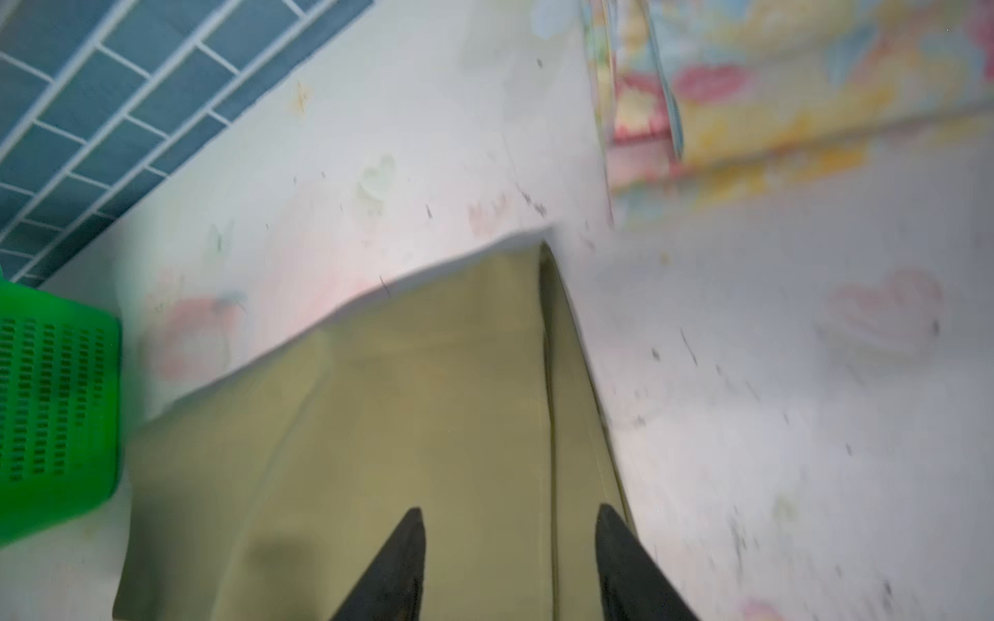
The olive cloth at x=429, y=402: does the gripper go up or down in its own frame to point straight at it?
down
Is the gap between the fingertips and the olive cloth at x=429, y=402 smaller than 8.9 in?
yes
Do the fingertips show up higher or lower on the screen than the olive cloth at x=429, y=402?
lower
